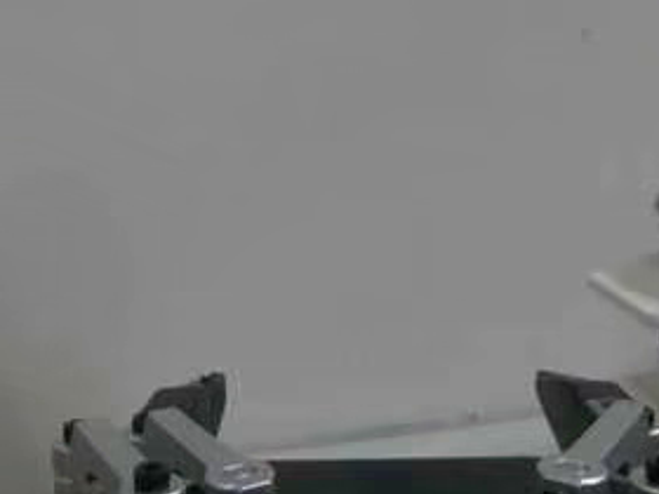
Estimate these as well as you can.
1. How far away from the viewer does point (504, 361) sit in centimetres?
Estimated at 69.2 cm.
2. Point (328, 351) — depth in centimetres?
Estimated at 69.3 cm.
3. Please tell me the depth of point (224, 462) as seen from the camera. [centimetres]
Depth: 17.9 cm.
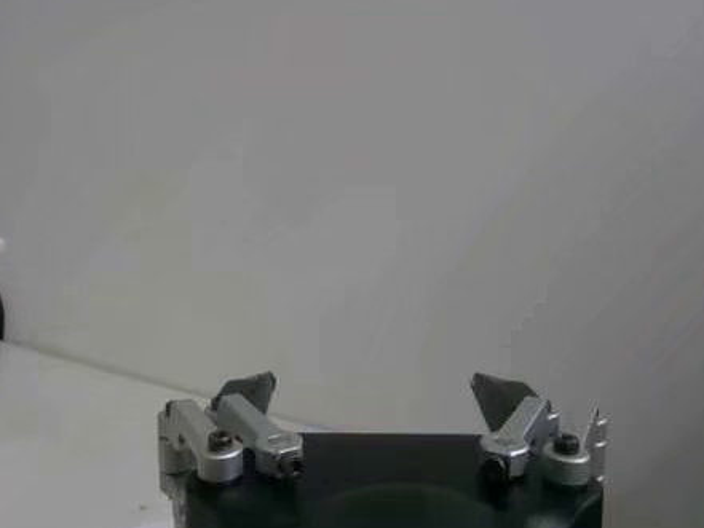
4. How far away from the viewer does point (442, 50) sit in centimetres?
Estimated at 49.8 cm.
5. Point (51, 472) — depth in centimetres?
Estimated at 40.7 cm.
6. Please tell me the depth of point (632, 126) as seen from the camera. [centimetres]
Depth: 48.5 cm.
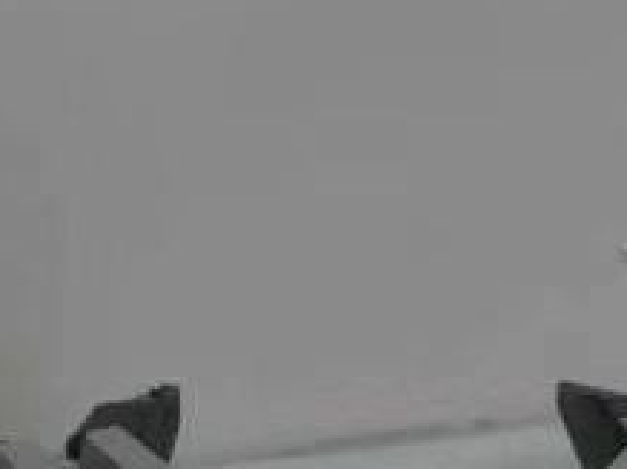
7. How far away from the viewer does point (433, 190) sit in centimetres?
Estimated at 66.6 cm.
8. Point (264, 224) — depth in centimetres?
Estimated at 67.5 cm.
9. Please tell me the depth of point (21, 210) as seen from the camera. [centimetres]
Depth: 67.7 cm.
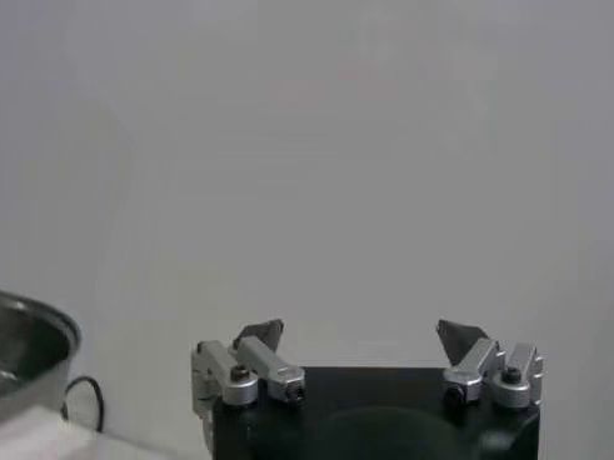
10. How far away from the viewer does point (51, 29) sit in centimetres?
Estimated at 63.2 cm.
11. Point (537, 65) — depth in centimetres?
Estimated at 43.0 cm.
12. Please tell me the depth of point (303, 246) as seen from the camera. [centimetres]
Depth: 51.5 cm.
